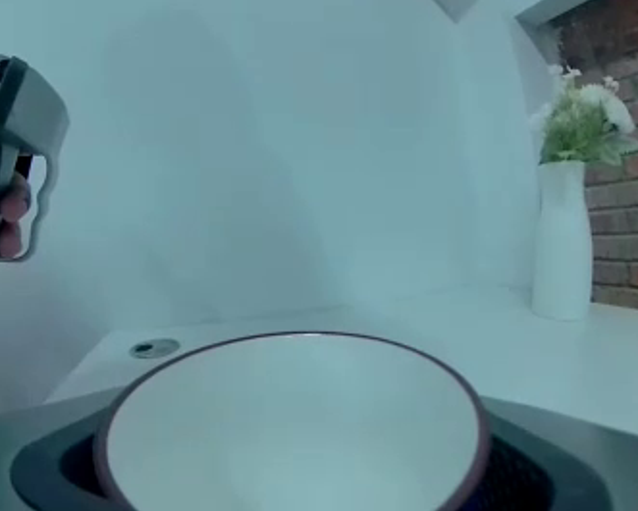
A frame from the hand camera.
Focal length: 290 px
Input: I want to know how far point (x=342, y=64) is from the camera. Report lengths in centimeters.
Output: 50.1 cm.
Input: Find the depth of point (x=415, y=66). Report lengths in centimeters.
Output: 56.6 cm.
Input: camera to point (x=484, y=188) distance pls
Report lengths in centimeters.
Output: 63.0 cm.
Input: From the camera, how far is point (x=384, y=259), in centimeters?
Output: 56.6 cm.
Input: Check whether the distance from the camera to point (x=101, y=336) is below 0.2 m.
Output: No.
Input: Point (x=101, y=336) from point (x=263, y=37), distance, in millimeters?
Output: 584 mm.
